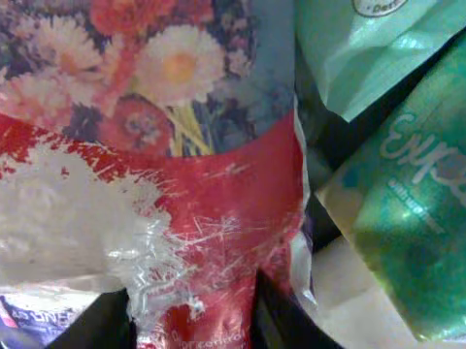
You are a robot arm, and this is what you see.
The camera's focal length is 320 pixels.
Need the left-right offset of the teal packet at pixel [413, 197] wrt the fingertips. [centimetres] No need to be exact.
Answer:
Estimate: 6 cm to the right.
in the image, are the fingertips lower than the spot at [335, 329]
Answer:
No.
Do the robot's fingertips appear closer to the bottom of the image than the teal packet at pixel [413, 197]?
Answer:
Yes.
